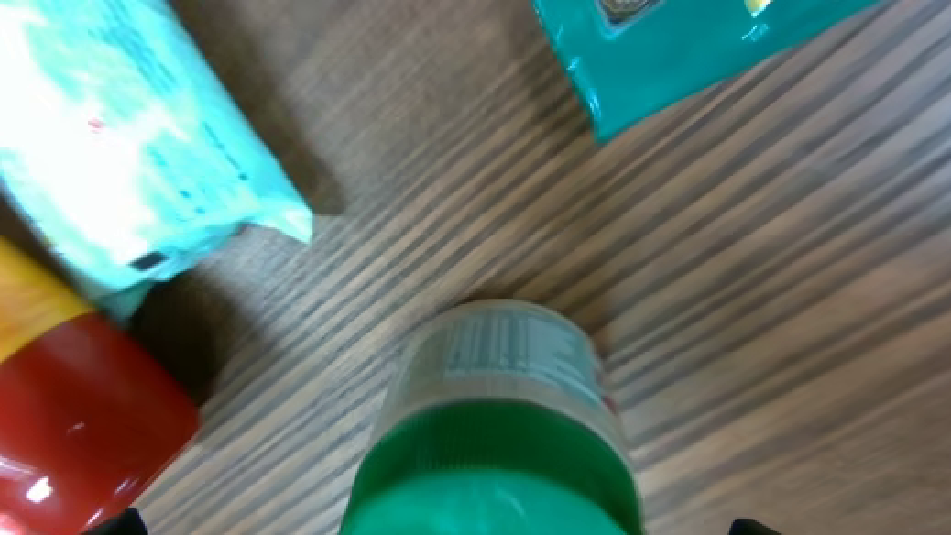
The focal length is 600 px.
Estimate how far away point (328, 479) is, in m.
0.222
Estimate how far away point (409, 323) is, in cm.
18.9
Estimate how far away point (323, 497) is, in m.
0.226
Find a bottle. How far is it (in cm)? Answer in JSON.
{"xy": [46, 409], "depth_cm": 15.9}
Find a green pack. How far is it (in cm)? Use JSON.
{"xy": [645, 52], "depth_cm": 13.7}
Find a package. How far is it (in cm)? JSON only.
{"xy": [70, 83], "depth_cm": 14.0}
